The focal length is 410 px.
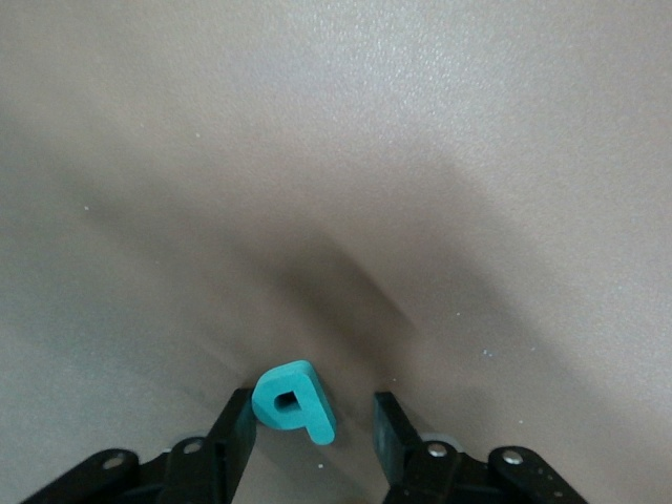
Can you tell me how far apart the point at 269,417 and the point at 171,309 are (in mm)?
53

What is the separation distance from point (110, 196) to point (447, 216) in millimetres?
113

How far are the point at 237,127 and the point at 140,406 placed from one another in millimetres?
115

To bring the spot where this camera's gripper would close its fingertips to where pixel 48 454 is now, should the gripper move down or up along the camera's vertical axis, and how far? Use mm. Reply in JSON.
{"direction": "down", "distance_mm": 21}

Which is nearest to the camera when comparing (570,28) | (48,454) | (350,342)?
(570,28)

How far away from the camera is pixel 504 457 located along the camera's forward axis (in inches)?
4.17

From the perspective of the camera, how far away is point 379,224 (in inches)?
5.22

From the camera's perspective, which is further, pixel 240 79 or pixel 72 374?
pixel 72 374

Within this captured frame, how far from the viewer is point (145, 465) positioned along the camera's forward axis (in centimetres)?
11.5

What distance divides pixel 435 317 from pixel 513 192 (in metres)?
0.048

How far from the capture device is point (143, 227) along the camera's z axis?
13.9 centimetres

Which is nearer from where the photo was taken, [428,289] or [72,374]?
[428,289]

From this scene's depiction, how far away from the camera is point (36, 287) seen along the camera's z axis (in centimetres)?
14.9

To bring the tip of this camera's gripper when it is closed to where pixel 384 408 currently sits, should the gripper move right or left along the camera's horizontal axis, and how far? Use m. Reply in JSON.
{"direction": "right", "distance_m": 0.026}

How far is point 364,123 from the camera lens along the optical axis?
0.125m

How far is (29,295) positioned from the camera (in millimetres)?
150

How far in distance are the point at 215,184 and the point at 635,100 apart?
5.10 inches

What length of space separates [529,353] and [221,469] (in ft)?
0.354

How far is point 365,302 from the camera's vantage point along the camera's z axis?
0.140 m

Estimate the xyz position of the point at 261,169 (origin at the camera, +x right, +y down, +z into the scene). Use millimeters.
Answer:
(-25, -28, 131)

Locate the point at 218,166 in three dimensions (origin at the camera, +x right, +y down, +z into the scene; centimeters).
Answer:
(-3.9, -2.9, 13.2)

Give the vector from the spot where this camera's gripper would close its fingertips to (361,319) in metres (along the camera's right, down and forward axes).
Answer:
(0.018, -0.040, -0.022)

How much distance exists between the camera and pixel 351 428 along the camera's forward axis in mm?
154

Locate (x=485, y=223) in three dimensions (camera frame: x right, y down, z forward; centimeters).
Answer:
(4.7, -1.1, 13.0)

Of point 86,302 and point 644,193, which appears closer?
point 644,193

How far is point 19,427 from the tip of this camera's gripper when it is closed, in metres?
0.122

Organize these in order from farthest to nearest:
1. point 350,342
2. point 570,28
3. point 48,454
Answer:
point 48,454 → point 350,342 → point 570,28
